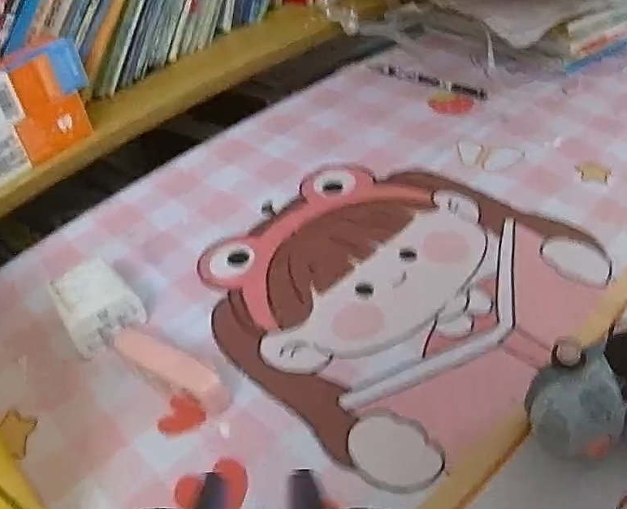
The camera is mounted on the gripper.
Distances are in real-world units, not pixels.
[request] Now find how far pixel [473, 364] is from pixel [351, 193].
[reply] Around 162 mm.
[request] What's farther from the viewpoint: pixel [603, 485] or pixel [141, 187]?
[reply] Pixel [141, 187], it's more distant.
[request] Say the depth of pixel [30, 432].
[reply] Pixel [30, 432] sits about 286 mm away.
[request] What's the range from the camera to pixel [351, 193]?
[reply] Estimated at 404 mm.
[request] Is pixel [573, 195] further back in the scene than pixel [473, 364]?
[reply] yes
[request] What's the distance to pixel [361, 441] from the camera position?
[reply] 259 mm, roughly.
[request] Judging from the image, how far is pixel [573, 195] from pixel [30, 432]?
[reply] Just about 358 mm.
